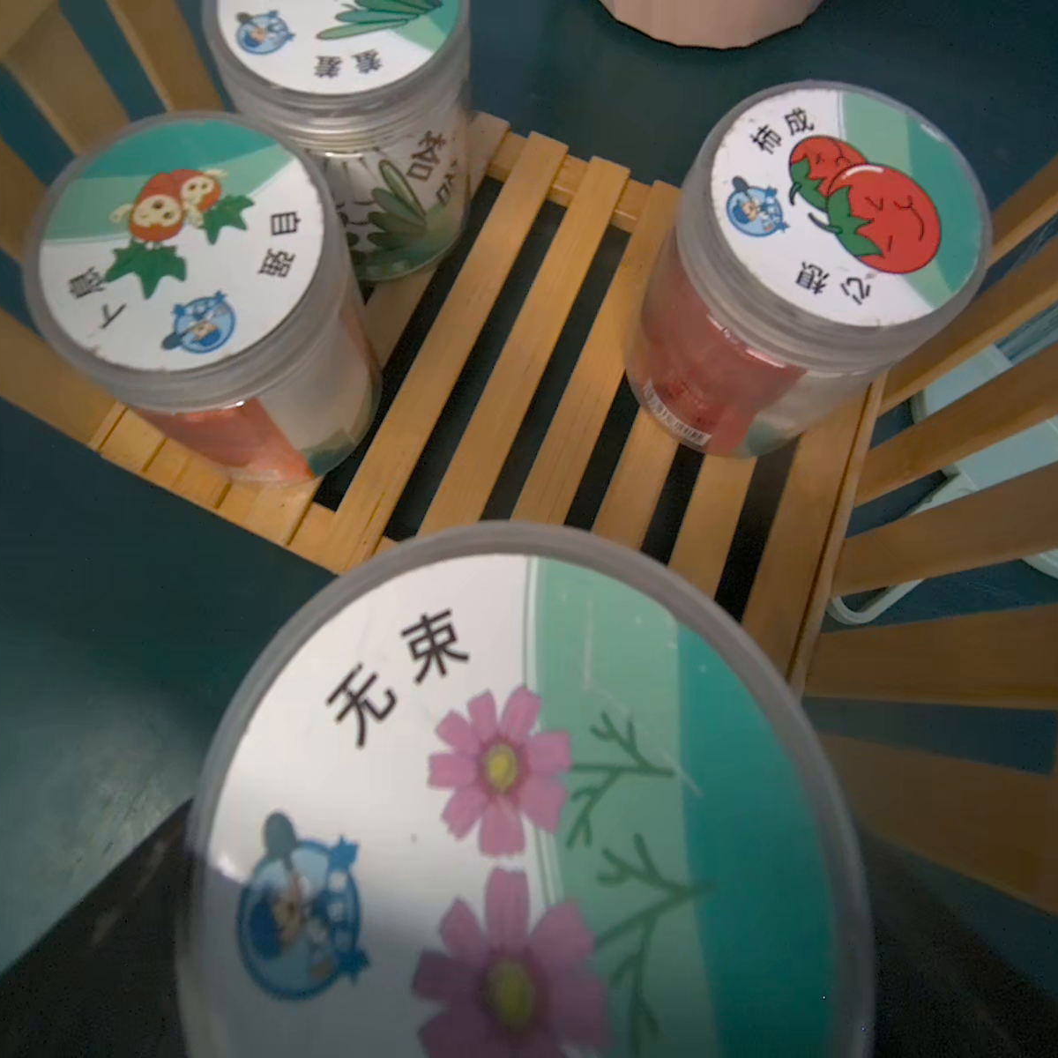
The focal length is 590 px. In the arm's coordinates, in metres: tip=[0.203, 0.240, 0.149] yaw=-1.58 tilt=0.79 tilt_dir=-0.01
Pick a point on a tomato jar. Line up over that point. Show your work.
Tomato jar: pixel (824, 255)
Where the gripper would land: (484, 836)
Error right in the picture ≈ 0.093 m
Error up in the picture ≈ 0.130 m
Picture right, in the arm's axes = (cos(yaw), sin(yaw)) = (cos(-1.58), sin(-1.58)) = (-0.009, -1.000)
Picture up, in the arm's axes = (-sin(yaw), cos(yaw)) = (1.000, -0.009)
Move = error right × picture right + error up × picture up = 0.093 × (-0.009, -1.000) + 0.130 × (1.000, -0.009) = (0.129, -0.094) m
Goal = tip + move = (0.203, 0.240) + (0.129, -0.094) = (0.332, 0.146) m
Distance to move = √(0.129² + (-0.094)²) = 0.160 m
Lined up already (within 0.02 m)? 0.160 ≥ 0.02, so no
